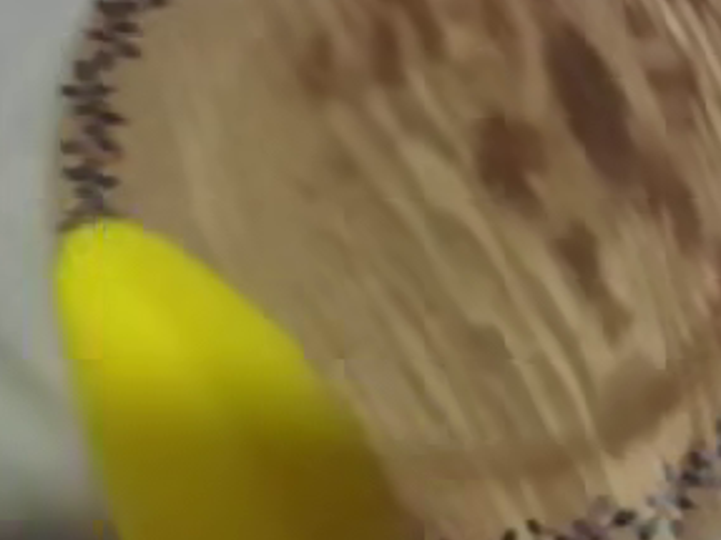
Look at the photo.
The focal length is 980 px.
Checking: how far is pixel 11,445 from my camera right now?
363 millimetres

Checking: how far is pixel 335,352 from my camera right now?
352 millimetres

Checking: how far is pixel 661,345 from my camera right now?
342 millimetres

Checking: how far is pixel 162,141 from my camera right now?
360 millimetres

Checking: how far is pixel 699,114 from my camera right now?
349 millimetres

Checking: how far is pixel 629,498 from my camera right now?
335 millimetres

